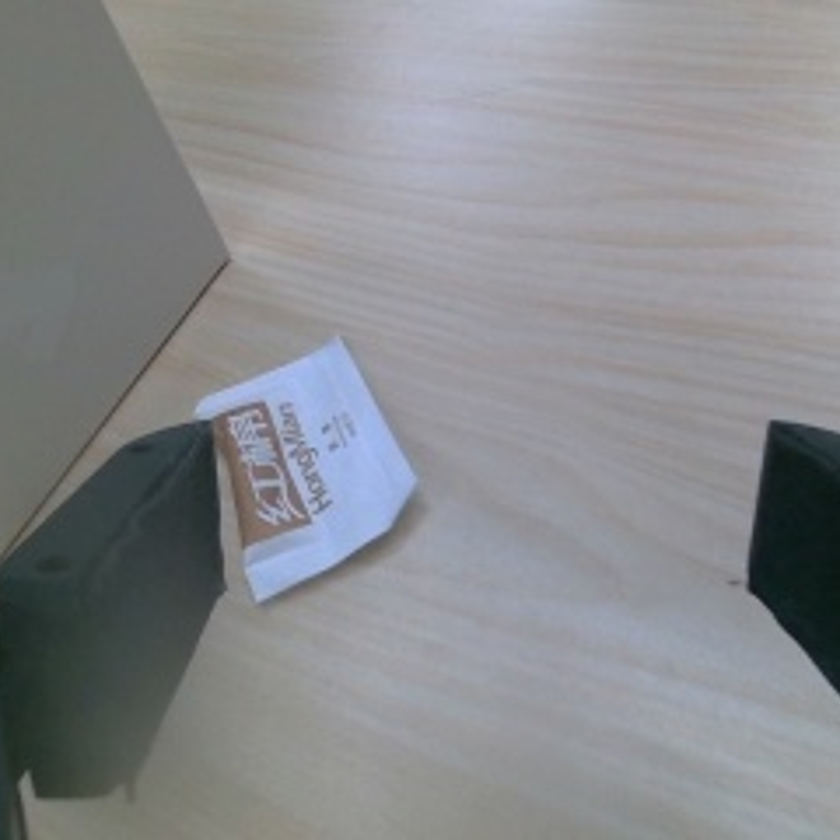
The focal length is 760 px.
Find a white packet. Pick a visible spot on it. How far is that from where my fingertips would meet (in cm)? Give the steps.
Where the fingertips would meet: at (478, 463), depth ≈ 11.2 cm
White packet: at (313, 460), depth ≈ 21.6 cm
Ahead = object depth − fingertip depth = 21.6 − 11.2 = 10.4 cm
Right of the fingertips ≈ -3.9 cm
Down from the fingertips ≈ 0.5 cm
Total distance = √(ahead² + right² + down²) = √(10.4² + (-3.9)² + 0.5²) = 11.1 cm
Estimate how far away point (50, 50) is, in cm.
18.6
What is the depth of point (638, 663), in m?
0.172
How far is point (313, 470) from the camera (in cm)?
21.4
